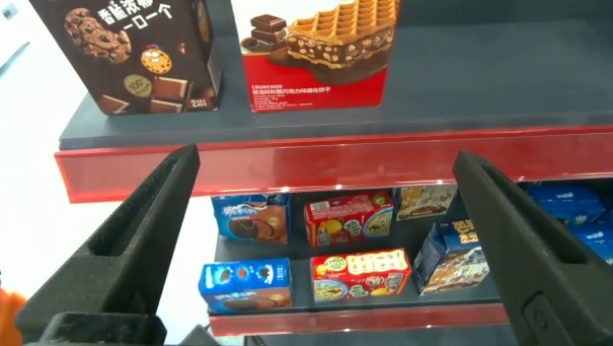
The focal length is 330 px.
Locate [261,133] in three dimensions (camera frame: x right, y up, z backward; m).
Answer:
(-0.028, 0.025, -0.206)

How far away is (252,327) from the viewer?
0.50m

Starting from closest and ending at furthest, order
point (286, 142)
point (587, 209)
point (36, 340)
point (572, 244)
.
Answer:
point (36, 340), point (572, 244), point (286, 142), point (587, 209)

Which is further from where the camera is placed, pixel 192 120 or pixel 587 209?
pixel 587 209

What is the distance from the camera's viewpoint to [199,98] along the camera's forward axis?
213 mm

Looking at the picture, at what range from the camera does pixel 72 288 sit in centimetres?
6.7

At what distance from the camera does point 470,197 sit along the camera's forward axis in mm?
117

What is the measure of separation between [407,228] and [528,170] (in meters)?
0.36

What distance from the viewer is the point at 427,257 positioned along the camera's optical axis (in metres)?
0.47

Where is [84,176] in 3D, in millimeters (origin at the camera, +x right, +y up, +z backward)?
(-146, -2, -212)

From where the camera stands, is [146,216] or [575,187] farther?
[575,187]

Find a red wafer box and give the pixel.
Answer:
(315,47)

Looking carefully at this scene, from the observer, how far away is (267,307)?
19.32 inches

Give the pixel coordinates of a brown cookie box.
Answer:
(128,47)

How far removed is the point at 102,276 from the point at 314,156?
0.15m

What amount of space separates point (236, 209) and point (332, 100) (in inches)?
14.06

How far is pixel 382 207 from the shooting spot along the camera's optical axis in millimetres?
523

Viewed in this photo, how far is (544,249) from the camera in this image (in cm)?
8.4

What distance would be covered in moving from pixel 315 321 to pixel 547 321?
0.47 metres
